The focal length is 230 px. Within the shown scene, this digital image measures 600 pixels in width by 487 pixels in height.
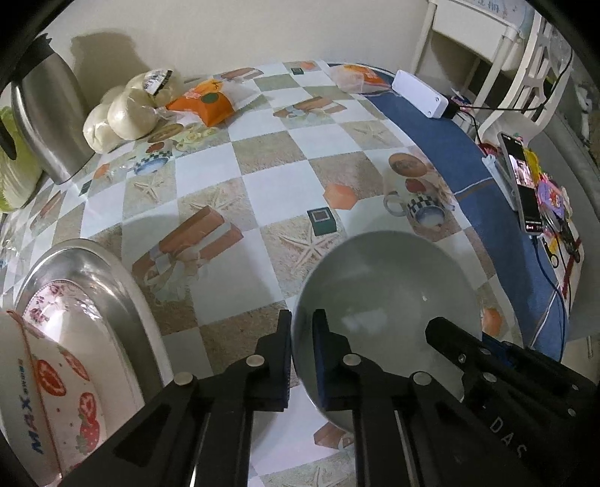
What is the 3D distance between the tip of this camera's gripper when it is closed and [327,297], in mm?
24

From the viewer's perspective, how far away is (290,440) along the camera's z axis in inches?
4.73

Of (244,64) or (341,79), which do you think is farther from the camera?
(244,64)

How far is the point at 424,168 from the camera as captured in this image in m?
0.227

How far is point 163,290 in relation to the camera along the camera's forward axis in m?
0.157

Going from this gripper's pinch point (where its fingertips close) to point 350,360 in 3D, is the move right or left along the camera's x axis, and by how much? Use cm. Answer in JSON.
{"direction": "right", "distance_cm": 1.9}

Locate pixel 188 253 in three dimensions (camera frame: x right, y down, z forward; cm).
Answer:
(-8.9, -0.3, 17.0)

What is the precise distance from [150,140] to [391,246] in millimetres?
309

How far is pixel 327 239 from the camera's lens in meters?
0.183

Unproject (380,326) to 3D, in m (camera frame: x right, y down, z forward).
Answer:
(0.056, 0.047, 0.147)

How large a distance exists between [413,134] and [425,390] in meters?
0.317

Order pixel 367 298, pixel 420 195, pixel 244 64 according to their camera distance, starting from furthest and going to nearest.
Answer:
1. pixel 244 64
2. pixel 420 195
3. pixel 367 298

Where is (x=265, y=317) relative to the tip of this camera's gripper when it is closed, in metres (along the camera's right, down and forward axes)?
(-0.023, 0.007, 0.025)

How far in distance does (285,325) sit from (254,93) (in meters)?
0.291

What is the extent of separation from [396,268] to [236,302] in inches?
4.46

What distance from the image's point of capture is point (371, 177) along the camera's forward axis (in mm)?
213

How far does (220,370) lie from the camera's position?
5.40 inches

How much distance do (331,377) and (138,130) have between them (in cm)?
33.7

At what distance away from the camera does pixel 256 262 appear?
0.171 metres

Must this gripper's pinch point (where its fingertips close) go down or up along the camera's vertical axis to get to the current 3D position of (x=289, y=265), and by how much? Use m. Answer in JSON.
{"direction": "up", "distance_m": 0.029}

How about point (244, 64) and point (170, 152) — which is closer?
point (170, 152)

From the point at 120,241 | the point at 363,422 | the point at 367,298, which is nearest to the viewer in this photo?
the point at 363,422

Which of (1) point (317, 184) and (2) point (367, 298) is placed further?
(1) point (317, 184)

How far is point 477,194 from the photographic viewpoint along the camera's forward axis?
8.96 inches

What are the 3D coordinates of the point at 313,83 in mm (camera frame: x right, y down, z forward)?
(24, -292, 305)

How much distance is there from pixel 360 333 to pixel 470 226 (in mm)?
181

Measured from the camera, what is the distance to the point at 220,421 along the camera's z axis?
4.9 centimetres
